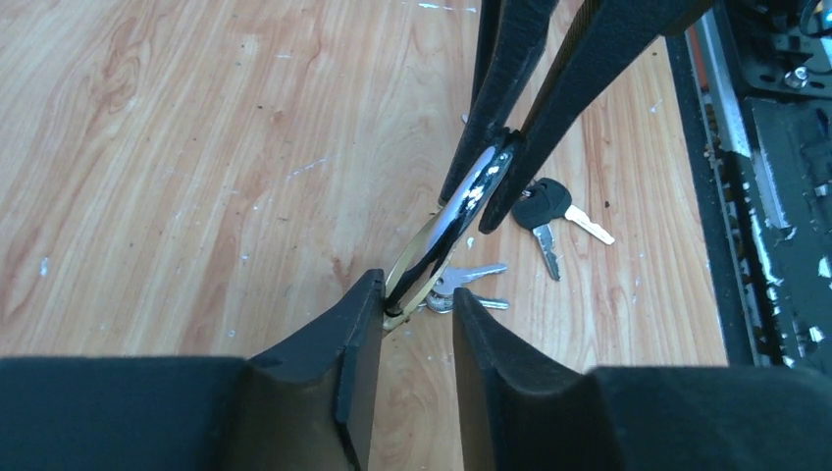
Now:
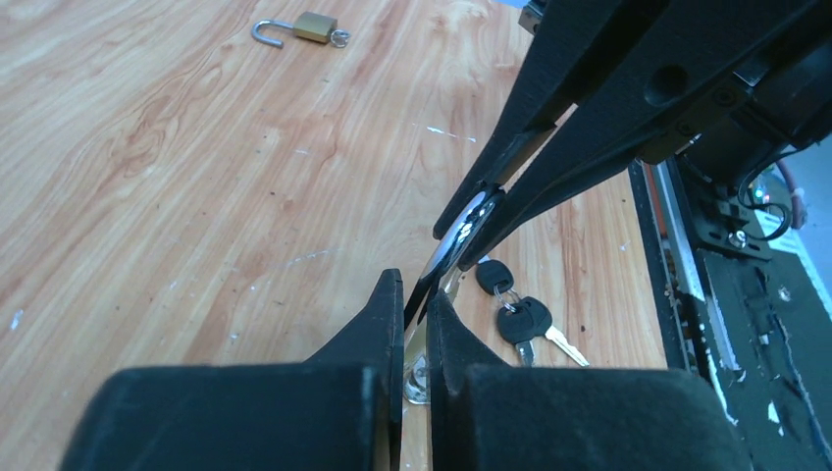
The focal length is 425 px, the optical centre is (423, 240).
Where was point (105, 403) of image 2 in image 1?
on the gripper
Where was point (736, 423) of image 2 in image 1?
[780, 283]
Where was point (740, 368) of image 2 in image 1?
[789, 225]
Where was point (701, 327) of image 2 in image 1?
[744, 186]
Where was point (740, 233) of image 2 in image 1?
[800, 70]
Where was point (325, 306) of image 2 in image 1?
[330, 216]
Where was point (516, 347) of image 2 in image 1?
[533, 232]
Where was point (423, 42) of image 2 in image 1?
out of view
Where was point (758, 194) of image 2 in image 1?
[829, 18]
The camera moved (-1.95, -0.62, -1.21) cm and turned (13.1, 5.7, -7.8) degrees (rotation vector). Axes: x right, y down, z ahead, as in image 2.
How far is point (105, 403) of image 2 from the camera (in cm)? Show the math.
Match in image 1: it moves with the camera, so can't triangulate
Depth ≈ 3.3 cm
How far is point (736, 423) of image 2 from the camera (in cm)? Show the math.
Match in image 1: (780, 283)
Lens distortion: small
With the camera's turn undone = (780, 283) rotated by (-13.1, -5.7, 7.8) degrees = (717, 424)
Disparity in x = 717 - 736 = -19 px
Pixels from centre = 717 - 423 = 294 px
Depth = (focal length × move right - pixels from centre × move ahead) / disparity = (425 × (-1.95) - 294 × (-1.21)) / (-19) = (-828.75 - (-355.74)) / (-19) = -473.01 / (-19) = 24.9 cm
